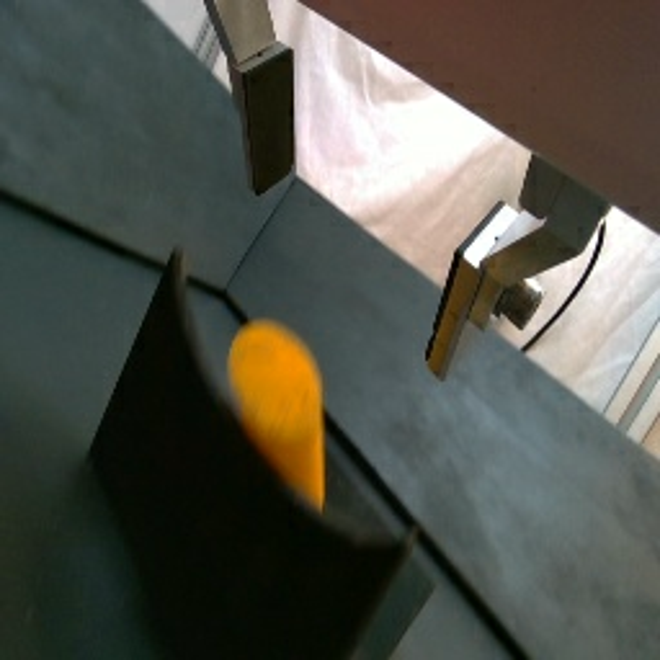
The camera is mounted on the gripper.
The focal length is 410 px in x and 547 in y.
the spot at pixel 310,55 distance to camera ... 74.6 centimetres
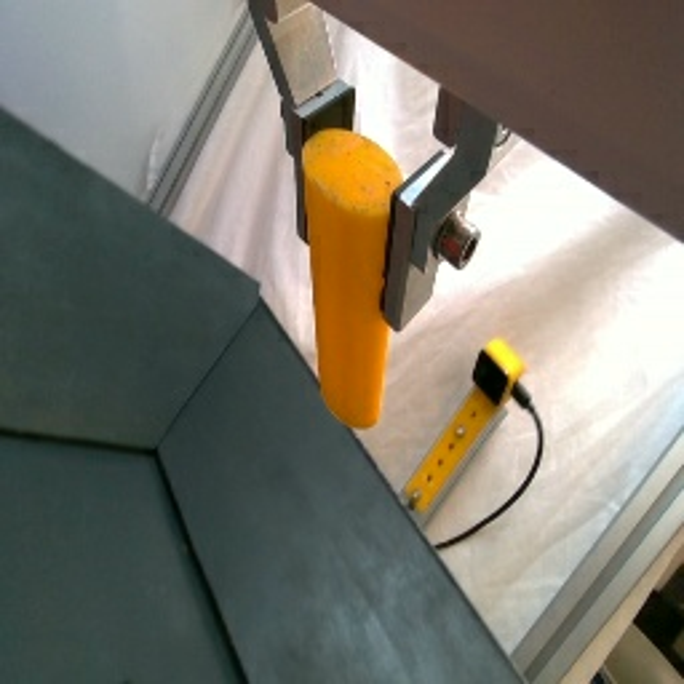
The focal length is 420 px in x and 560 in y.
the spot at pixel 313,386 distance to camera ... 54.5 centimetres
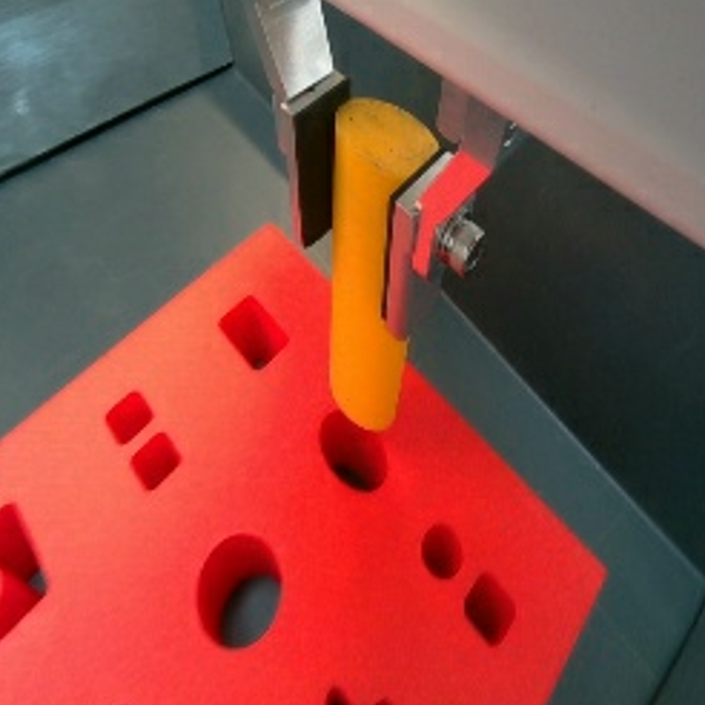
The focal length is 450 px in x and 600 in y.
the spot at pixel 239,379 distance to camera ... 23.1 centimetres
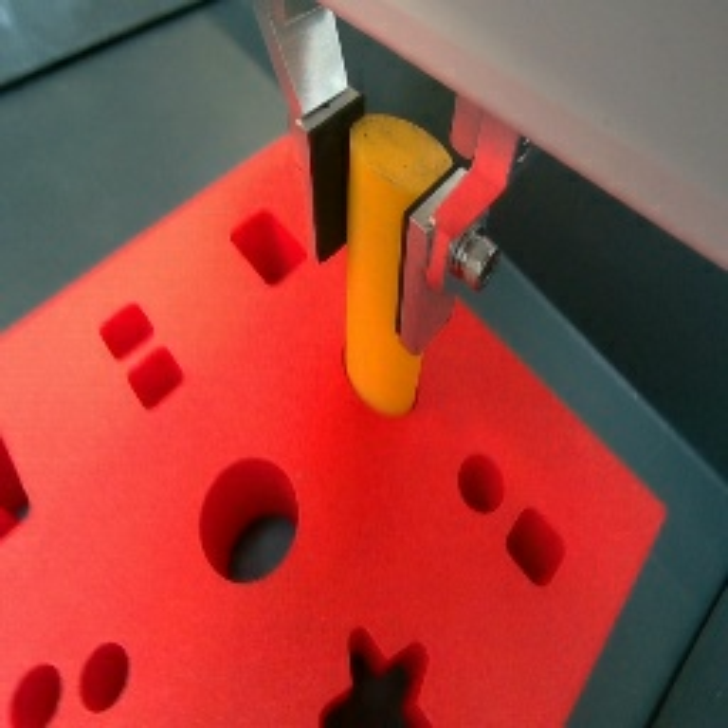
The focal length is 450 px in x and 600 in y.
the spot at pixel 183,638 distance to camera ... 14.6 centimetres
